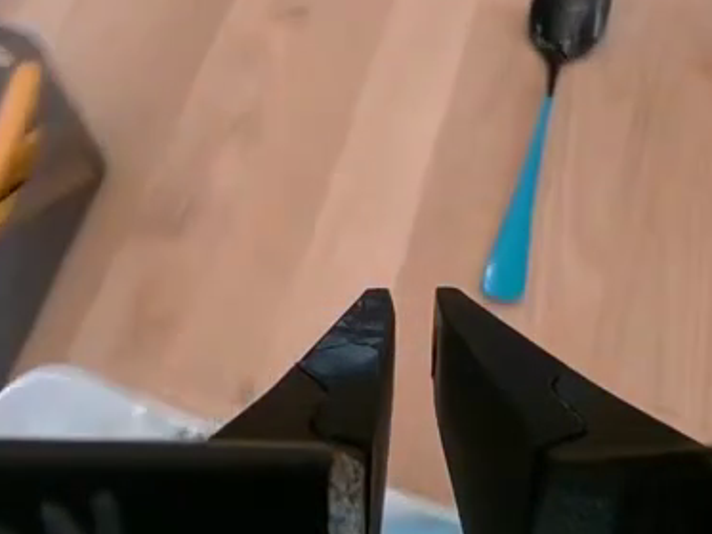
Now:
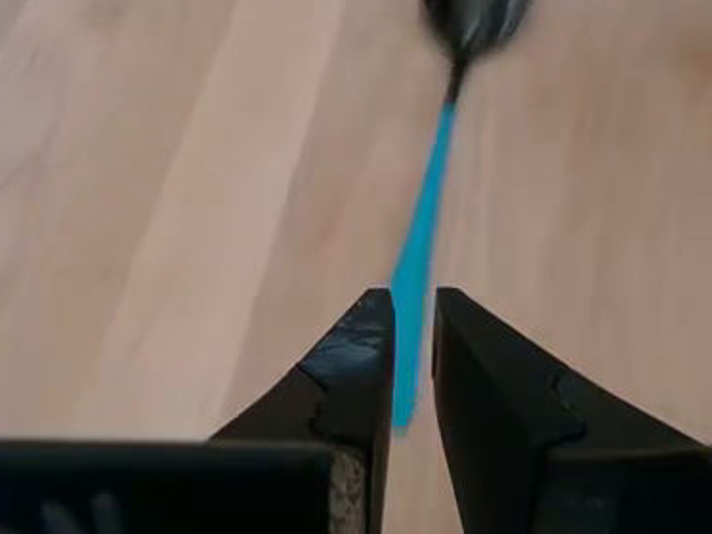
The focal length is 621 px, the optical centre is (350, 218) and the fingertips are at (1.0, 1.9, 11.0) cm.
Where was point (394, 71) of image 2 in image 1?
[509, 70]
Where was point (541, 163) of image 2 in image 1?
[609, 142]
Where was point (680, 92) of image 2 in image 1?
[708, 97]
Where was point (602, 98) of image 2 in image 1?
[653, 98]
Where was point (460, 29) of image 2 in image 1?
[556, 43]
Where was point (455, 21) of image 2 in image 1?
[552, 37]
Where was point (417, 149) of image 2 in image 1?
[523, 127]
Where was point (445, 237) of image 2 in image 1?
[542, 195]
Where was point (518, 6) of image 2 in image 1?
[599, 28]
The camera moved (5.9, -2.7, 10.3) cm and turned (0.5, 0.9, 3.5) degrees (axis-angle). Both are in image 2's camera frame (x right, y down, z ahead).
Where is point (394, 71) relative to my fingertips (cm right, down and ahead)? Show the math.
In image 1: (509, 70)
Lens distortion: small
Corrected for the turn = (509, 70) rotated by (-0.5, -0.9, -3.5) degrees = (489, 67)
Parallax in x = 489 - 394 = 95 px
Pixels from centre = 489 - 350 = 139 px
Depth = (focal length * move right - pixels from centre * move ahead) / parallax = (621 * 5.9 - 139 * 10.3) / 95 = (3663.9 - 1431.7) / 95 = 2232.2 / 95 = 23.5 cm
Right of the camera = (x - centre x) * depth / focal length = (394 - 350) * 23.5 / 621 = 1.7 cm
Down from the camera = (y - centre y) * depth / focal length = (71 - 218) * 23.5 / 621 = -5.6 cm
From the fingertips = (right, down, depth) - fingertips = (1.7, -5.6, 23.5) - (1.0, 1.9, 11.0) = (0.7, -7.5, 12.5) cm
Between the fingers? no
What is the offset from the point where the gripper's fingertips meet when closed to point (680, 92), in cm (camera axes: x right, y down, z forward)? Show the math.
In image 1: (708, 97)
Lens distortion: small, but the point shifts too little to triangulate reliably
Estimated depth: about 21.9 cm
Right of the camera = (x - centre x) * depth / focal length = (680 - 350) * 21.9 / 621 = 11.6 cm
Down from the camera = (y - centre y) * depth / focal length = (92 - 218) * 21.9 / 621 = -4.4 cm
From the fingertips = (right, down, depth) - fingertips = (11.6, -4.4, 21.9) - (1.0, 1.9, 11.0) = (10.6, -6.3, 10.9) cm
Between the fingers? no
